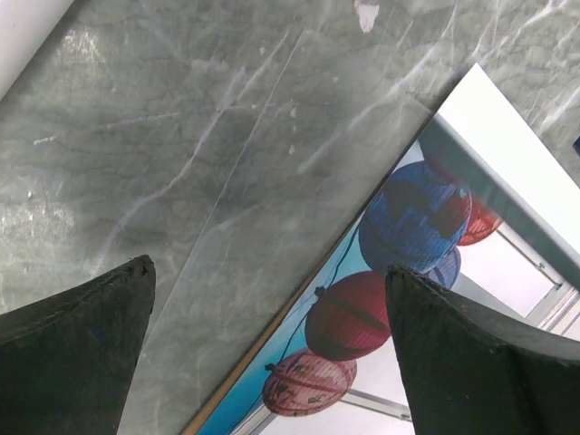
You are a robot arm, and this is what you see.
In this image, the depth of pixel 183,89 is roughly 145 mm.
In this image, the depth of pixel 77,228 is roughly 152 mm.
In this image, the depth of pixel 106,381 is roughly 108 mm.
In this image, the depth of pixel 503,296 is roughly 257 mm.
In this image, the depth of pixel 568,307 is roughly 287 mm.
